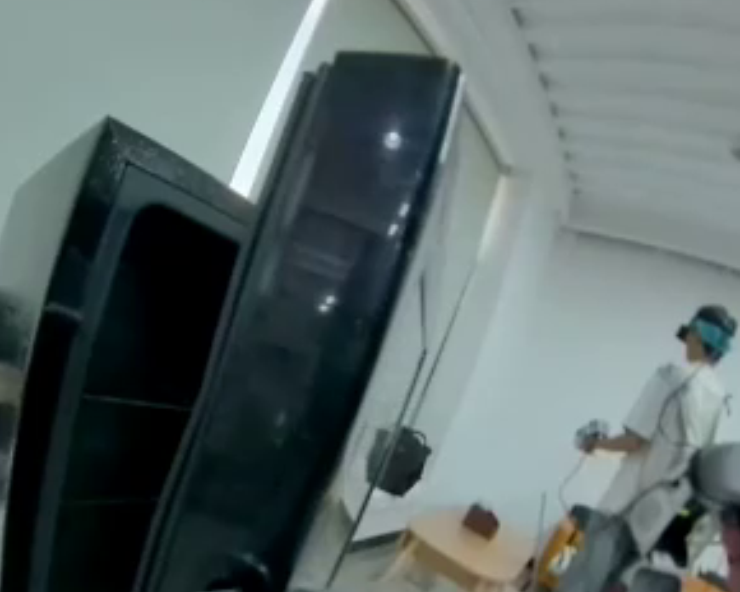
Tell me the distance from the camera to the door at x=322, y=317. Answer in metres.
Answer:
Roughly 0.11 m from the viewpoint.
depth check: the spot at pixel x=284, y=248 vs the spot at pixel x=514, y=269, which is farther
Answer:
The spot at pixel x=514, y=269.
How far do you reckon the spot at pixel x=470, y=136 is from the door at x=322, y=317, in metres?
Answer:
They're about 2.67 m apart.
What's farther from the viewpoint: the spot at pixel x=570, y=529 or the spot at pixel x=355, y=269?
Answer:
the spot at pixel x=570, y=529
how far is the spot at pixel x=284, y=248 from the spot at pixel x=355, y=269 in real life
Answer in metres.
Answer:
0.02 m or so.
i need the depth for the spot at pixel x=470, y=136
Answer in metres.
Answer:
Roughly 2.50 m from the viewpoint.
Please estimate how far the spot at pixel x=514, y=269 lies from the spot at pixel x=570, y=529. Answer in metres.
Answer:
About 1.87 m apart.
